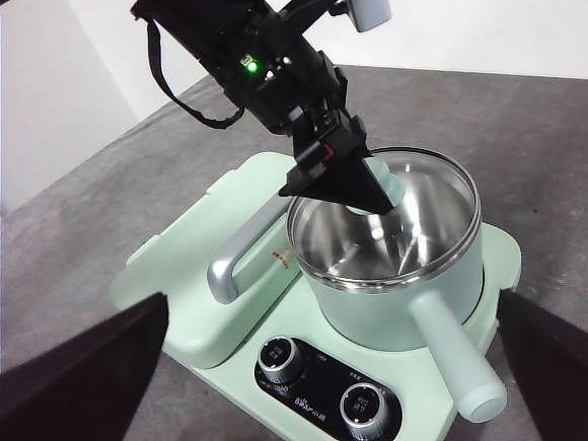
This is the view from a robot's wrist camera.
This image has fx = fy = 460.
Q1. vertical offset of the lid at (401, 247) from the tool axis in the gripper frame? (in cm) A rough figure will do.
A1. Down 11 centimetres.

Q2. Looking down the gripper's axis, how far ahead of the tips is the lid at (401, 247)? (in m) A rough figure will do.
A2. Approx. 0.24 metres.

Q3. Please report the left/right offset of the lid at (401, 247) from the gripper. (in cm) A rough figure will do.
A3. Right 6 centimetres.

